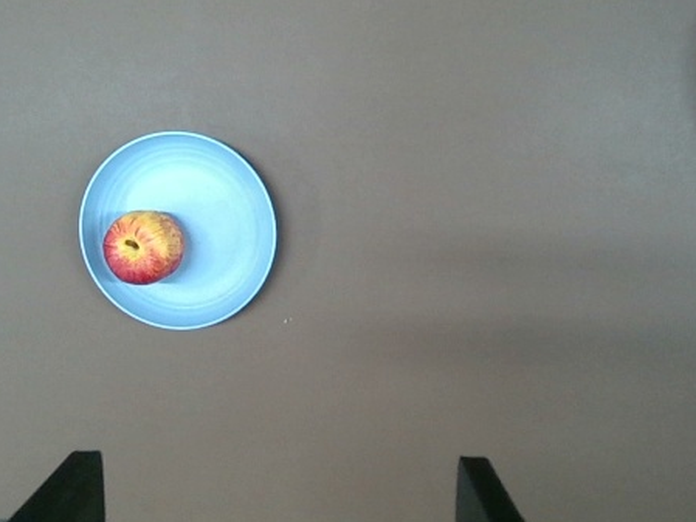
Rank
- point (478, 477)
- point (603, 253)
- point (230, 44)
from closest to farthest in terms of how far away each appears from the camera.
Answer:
point (478, 477)
point (230, 44)
point (603, 253)

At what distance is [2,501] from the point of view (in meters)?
0.66

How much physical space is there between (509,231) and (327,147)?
204 mm

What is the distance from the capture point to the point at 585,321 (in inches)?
25.20

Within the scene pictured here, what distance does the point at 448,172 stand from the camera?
615 millimetres

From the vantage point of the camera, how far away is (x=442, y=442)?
0.66 meters

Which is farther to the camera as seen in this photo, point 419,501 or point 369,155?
point 419,501

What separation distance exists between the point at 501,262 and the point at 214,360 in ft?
1.05

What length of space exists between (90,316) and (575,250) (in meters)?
0.52

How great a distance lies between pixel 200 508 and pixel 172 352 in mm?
184

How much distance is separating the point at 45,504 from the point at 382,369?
21.15 inches

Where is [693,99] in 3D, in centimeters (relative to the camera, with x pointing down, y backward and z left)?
(-16.0, -60.9, -34.2)

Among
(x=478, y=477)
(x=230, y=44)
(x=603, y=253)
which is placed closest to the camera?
(x=478, y=477)

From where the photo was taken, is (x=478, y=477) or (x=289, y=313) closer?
(x=478, y=477)

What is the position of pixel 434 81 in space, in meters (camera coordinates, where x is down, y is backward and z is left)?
(-0.178, -0.601, -0.086)

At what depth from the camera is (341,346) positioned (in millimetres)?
639

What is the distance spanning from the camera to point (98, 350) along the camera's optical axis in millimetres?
635

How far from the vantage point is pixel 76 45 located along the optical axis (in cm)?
58.8

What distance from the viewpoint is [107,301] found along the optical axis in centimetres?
62.7

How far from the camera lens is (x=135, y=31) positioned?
1.928 feet

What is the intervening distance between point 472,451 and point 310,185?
33.7cm

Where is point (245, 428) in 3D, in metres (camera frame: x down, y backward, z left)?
(0.183, -0.651, 0.112)
